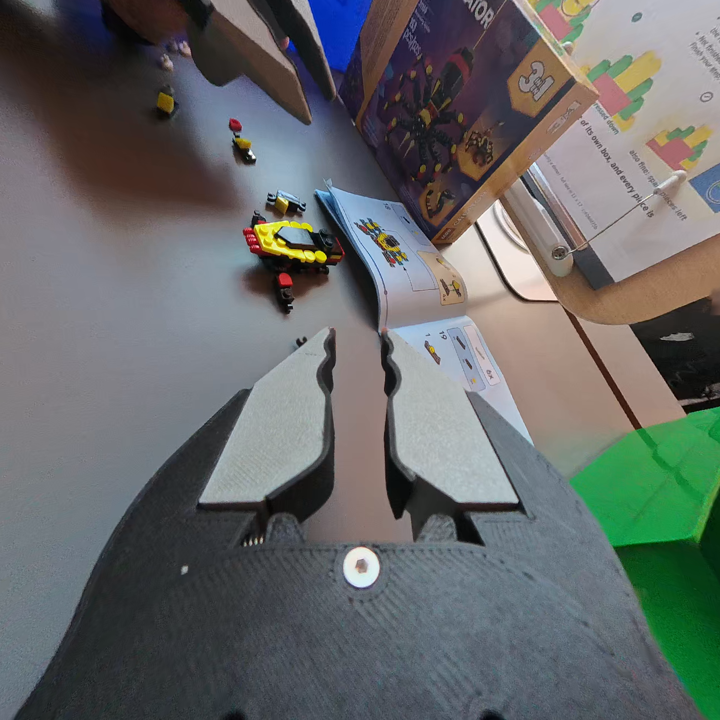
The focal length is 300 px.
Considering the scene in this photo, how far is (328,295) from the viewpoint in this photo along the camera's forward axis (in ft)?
0.685

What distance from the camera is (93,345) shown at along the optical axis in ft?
0.438

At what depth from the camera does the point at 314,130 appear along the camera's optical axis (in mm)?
280

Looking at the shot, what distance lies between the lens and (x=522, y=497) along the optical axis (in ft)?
0.214

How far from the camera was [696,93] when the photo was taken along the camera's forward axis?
0.726 ft

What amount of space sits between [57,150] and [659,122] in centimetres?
40.3

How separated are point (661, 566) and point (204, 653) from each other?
38.3cm

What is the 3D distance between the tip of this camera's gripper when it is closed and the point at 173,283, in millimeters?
103

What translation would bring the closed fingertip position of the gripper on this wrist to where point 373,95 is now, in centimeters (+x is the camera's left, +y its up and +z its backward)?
(-1.3, 23.9, -13.6)

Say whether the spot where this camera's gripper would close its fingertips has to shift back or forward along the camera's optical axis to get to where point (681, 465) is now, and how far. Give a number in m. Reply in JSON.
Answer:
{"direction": "forward", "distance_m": 0.021}

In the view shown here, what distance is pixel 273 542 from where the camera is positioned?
56 mm

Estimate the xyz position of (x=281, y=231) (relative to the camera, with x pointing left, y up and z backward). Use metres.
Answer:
(0.046, 0.076, -0.178)

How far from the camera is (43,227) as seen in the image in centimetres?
14.3

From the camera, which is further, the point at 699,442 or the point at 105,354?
the point at 699,442

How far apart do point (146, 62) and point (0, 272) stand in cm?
19.5

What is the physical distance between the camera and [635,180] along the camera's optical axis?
9.39 inches

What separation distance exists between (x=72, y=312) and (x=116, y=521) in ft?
0.303

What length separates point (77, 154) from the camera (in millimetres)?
164

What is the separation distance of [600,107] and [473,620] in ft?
1.207

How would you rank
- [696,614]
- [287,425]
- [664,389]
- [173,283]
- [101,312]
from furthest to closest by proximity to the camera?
[664,389], [696,614], [173,283], [101,312], [287,425]

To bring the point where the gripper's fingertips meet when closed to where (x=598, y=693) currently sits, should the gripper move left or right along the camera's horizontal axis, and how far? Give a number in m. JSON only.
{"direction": "right", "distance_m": 0.031}

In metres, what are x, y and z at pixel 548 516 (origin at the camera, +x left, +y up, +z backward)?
(-0.038, -0.032, -0.061)

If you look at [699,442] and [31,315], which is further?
[699,442]

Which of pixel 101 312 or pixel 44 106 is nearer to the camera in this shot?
pixel 101 312

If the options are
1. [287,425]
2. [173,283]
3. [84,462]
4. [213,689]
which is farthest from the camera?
[173,283]

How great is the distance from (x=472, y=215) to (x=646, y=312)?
0.527 feet

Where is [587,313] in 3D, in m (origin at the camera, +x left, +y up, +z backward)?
(-0.192, 0.039, -0.256)
